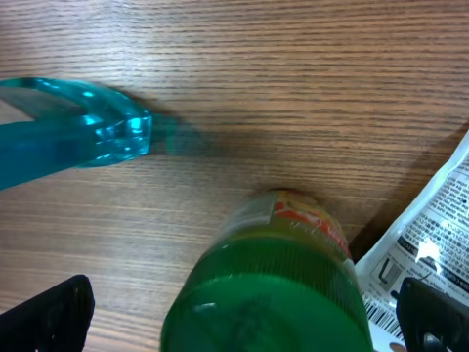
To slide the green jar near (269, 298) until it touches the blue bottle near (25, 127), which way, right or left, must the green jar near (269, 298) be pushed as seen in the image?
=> left
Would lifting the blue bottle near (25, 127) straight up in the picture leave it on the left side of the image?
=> yes
